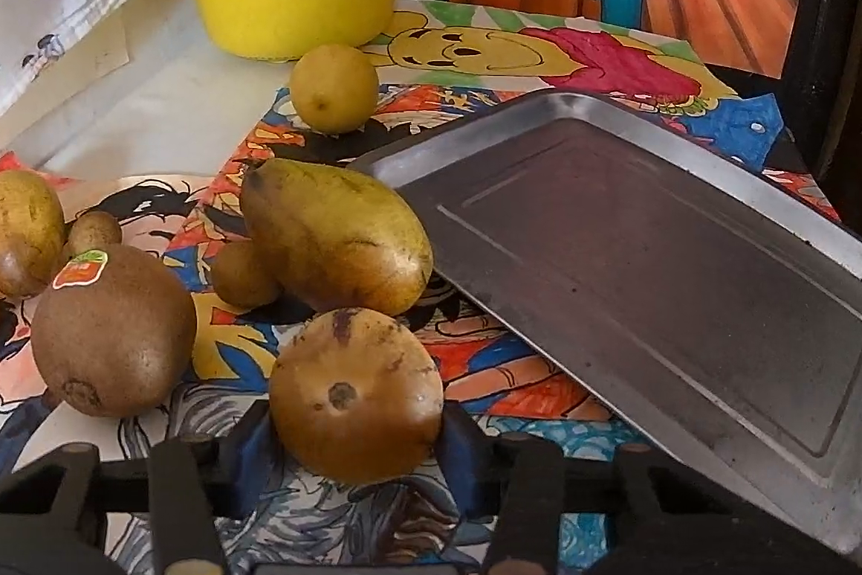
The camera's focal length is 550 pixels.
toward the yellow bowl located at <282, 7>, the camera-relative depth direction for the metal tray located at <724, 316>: farther
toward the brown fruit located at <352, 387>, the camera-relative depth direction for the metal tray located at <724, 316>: closer
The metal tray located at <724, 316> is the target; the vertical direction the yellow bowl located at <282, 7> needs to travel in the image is down.
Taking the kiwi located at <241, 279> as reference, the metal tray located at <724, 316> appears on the right side in the photo.
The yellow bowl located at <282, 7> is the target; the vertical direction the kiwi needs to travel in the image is up.
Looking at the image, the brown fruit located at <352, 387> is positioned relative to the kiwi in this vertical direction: down.
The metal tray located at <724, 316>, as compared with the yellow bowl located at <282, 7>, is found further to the right in the image.
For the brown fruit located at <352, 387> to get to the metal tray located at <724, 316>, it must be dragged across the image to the right.
